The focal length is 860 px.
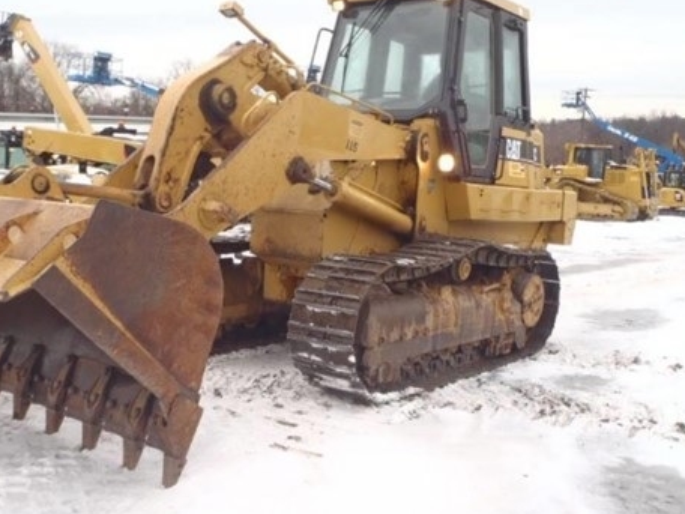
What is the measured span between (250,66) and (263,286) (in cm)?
222

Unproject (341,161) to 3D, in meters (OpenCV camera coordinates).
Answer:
(-0.01, -0.64, 5.77)

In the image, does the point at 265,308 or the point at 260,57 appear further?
the point at 265,308

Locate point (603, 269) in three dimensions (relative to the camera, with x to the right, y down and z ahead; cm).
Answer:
(433, 21, 1463)

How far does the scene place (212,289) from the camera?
3980mm

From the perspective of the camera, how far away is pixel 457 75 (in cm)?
660

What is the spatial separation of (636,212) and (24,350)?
23.6m

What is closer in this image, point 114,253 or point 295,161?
point 114,253

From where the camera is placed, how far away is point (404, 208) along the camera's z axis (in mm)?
6575

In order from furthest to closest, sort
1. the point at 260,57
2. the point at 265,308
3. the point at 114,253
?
1. the point at 265,308
2. the point at 260,57
3. the point at 114,253

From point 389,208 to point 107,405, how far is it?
2.85 m

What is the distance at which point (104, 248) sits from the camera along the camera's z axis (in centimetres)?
360

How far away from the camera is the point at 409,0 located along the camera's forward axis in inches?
268

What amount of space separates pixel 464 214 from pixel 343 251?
3.69ft

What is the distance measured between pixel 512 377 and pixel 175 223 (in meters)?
3.65

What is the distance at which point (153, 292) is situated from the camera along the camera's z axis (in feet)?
12.4

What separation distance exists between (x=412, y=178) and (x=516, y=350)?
191cm

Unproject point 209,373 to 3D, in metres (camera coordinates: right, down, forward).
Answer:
(-0.94, 0.83, 6.09)

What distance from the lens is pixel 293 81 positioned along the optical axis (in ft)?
17.6

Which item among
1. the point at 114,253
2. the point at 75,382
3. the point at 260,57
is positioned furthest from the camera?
the point at 260,57

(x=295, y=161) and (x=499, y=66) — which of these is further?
(x=499, y=66)

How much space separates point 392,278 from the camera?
570cm

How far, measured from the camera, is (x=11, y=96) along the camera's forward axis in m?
57.4
